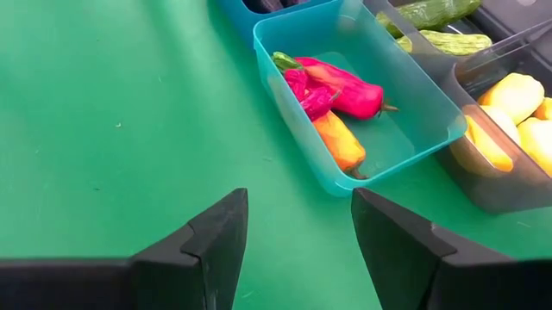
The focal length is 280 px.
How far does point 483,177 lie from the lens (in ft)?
0.817

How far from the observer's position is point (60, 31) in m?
0.344

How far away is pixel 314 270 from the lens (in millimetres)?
236

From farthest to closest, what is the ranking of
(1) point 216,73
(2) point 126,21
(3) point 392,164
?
(2) point 126,21 → (1) point 216,73 → (3) point 392,164

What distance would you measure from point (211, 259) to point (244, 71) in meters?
0.292

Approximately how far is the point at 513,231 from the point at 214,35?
38.8 centimetres

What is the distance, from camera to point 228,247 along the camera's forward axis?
77 mm

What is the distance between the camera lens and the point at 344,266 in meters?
0.239

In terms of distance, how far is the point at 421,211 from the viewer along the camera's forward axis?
10.52 inches

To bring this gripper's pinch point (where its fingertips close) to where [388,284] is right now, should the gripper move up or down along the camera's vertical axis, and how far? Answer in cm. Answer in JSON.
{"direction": "down", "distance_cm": 2.1}

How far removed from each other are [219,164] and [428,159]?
216 millimetres

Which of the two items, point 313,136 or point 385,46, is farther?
point 385,46

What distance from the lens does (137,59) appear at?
12.98 inches

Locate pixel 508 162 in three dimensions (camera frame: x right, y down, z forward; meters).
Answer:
(0.186, 0.006, 0.222)

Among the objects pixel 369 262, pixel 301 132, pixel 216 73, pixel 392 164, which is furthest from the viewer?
pixel 216 73

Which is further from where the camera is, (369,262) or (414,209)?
(414,209)

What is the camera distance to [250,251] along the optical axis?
24.0cm

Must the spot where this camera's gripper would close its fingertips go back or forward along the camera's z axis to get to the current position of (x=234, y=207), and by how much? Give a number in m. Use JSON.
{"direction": "back", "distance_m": 0.023}

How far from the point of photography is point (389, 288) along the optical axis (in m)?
0.085

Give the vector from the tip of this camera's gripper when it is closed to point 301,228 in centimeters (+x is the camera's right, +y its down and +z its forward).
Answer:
(1.3, 4.7, 14.2)

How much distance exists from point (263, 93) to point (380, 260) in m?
0.254

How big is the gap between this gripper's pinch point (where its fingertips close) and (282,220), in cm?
15.0

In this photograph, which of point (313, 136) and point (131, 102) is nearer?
point (313, 136)

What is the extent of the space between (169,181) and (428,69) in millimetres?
264

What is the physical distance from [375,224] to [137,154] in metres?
0.250

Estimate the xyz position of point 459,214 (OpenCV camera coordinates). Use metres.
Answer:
(0.178, 0.058, 0.268)

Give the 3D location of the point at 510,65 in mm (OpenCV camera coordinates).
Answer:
(279, -106, 330)
